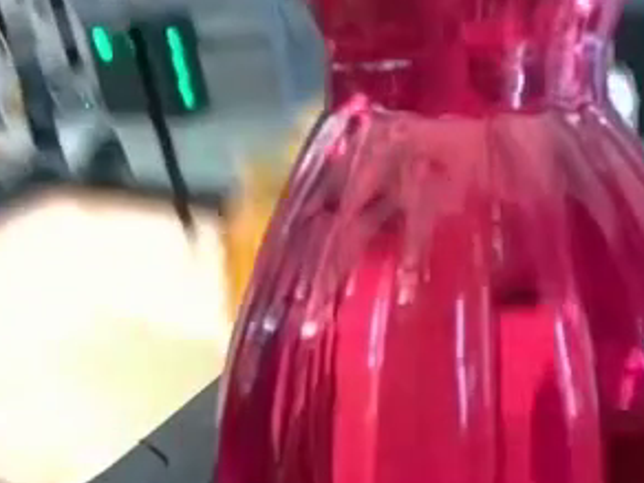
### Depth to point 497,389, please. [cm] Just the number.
6.3

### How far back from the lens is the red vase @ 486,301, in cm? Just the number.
6.5

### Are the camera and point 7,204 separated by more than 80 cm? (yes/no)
no

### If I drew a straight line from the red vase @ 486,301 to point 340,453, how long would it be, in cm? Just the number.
1.9

